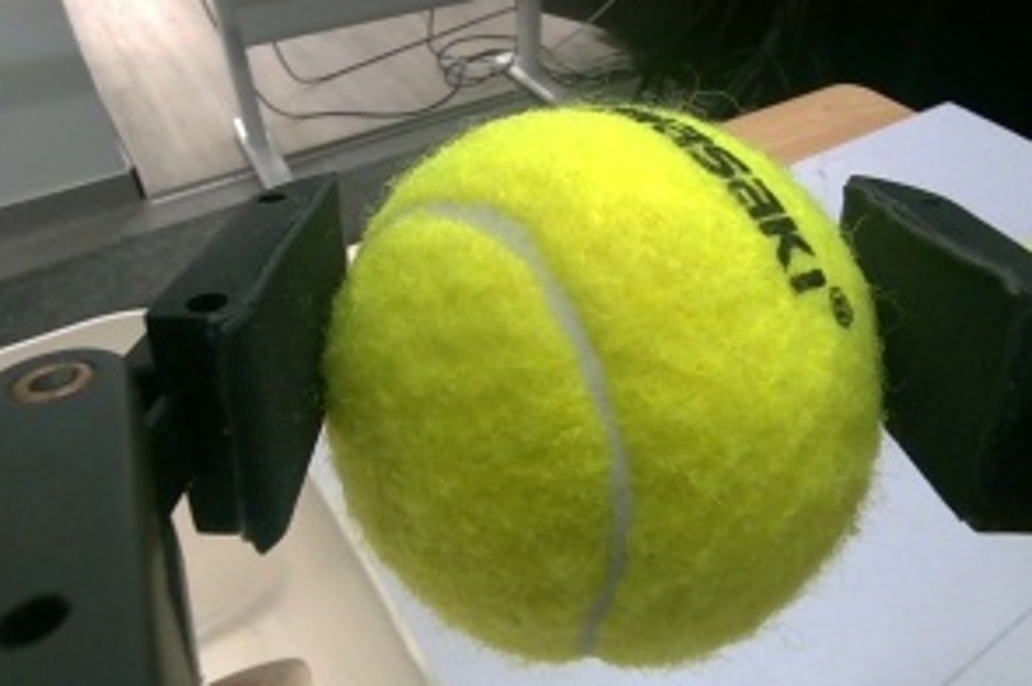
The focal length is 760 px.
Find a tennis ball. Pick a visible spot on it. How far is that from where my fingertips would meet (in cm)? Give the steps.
Where the fingertips would meet: at (608, 306), depth ≈ 11.2 cm
Tennis ball: at (606, 372), depth ≈ 7.9 cm
Forward = object depth - fingertip depth = 7.9 - 11.2 = -3.3 cm
Right of the fingertips ≈ -0.3 cm
Down from the fingertips ≈ 0.6 cm
Straight-line distance = sqrt(forward^2 + right^2 + down^2) = sqrt((-3.3)^2 + (-0.3)^2 + 0.6^2) = 3.4 cm
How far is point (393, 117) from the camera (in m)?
2.030
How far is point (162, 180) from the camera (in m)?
1.777
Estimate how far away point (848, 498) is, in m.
0.088
